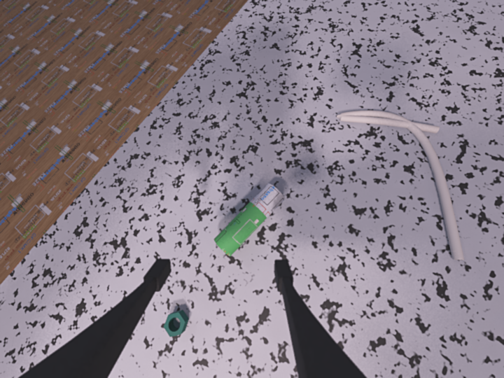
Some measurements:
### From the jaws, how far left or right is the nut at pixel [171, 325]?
left 5.0 centimetres

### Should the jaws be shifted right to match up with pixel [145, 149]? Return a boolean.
false

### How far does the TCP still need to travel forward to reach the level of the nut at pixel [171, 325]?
approximately 2.8 centimetres

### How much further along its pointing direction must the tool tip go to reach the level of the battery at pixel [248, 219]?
approximately 5.1 centimetres

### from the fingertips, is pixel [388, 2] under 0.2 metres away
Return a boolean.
false

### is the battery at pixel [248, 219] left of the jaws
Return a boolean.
false

